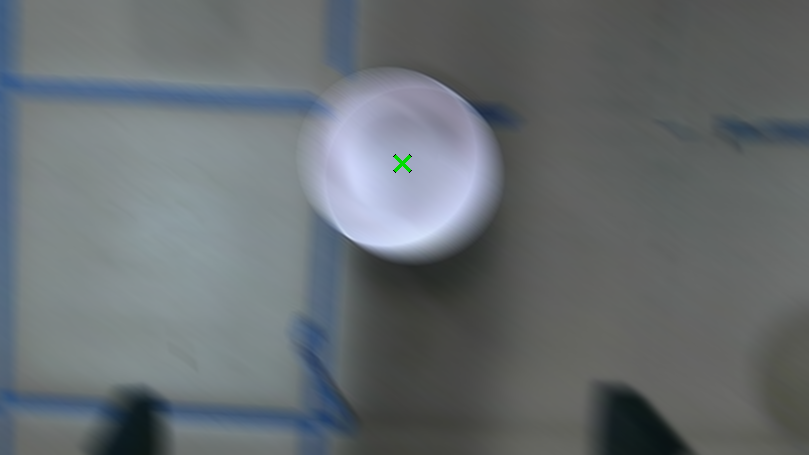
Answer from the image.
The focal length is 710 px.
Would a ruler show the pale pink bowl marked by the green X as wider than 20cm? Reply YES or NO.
NO
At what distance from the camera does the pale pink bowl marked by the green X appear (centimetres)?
51.1cm
